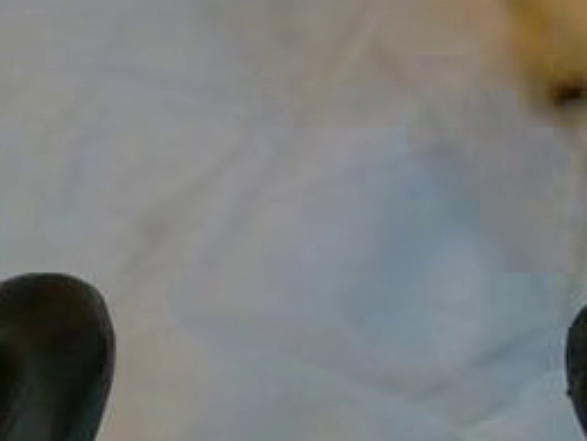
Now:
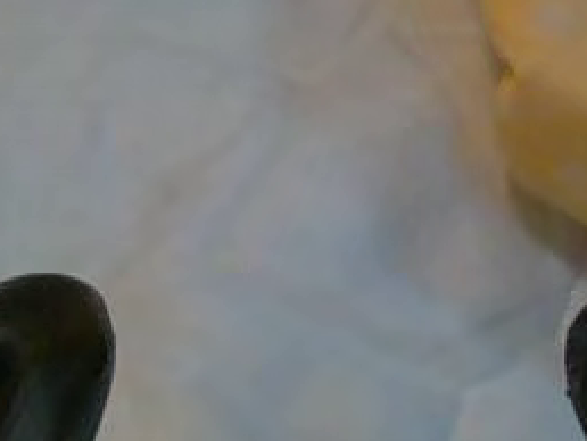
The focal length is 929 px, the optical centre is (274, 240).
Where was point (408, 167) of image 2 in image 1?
[400, 194]
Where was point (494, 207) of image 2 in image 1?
[491, 234]
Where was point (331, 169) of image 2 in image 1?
[320, 199]
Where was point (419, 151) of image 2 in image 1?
[411, 176]
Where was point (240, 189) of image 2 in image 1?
[227, 223]
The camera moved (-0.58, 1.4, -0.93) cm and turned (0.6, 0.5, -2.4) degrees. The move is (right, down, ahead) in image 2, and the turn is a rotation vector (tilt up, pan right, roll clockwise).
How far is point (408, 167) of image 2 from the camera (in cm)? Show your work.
Same point in image 1: (400, 194)
Lens distortion: small
Corrected for the turn = (400, 194) rotated by (-0.6, -0.5, 2.4) degrees = (393, 209)
Disparity in y = 209 − 167 = 42 px
Pixels from centre = 209 − 240 = -31 px
Depth = (focal length × move down − pixels from centre × move ahead) ÷ disparity = (929 × 1.4 − (-31) × (-0.93)) ÷ 42 = (1300.6 − 28.83) ÷ 42 = 1271.77 ÷ 42 = 30.3 cm
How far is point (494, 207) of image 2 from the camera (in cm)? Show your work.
Same point in image 1: (491, 234)
Lens distortion: small
Corrected for the turn = (491, 234) rotated by (-0.6, -0.5, 2.4) degrees = (482, 253)
Disparity in y = 253 − 207 = 46 px
Pixels from centre = 253 − 240 = 13 px
Depth = (focal length × move down − pixels from centre × move ahead) ÷ disparity = (929 × 1.4 − 13 × (-0.93)) ÷ 46 = (1300.6 − (-12.09)) ÷ 46 = 1312.69 ÷ 46 = 28.5 cm
